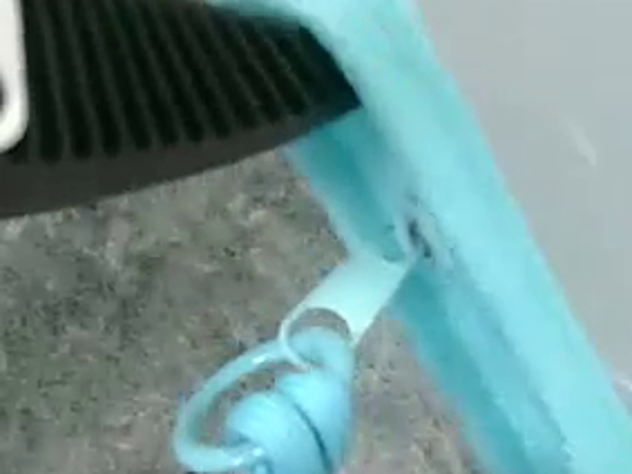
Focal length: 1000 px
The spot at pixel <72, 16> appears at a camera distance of 110 millimetres.
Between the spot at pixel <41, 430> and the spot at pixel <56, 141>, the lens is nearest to the spot at pixel <56, 141>.
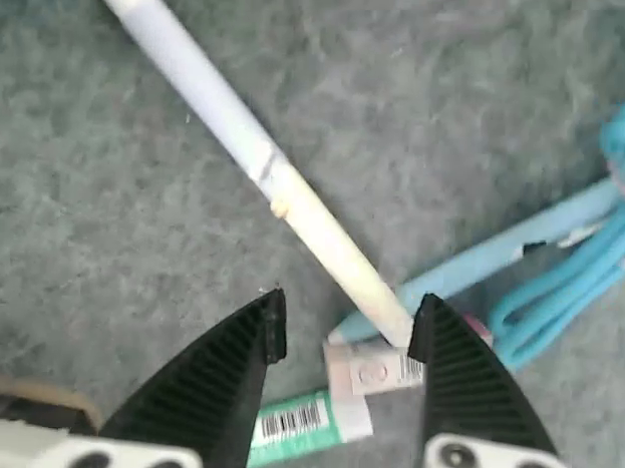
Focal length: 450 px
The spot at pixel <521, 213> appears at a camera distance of 153 millimetres.
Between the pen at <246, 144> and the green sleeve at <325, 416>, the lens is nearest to the pen.
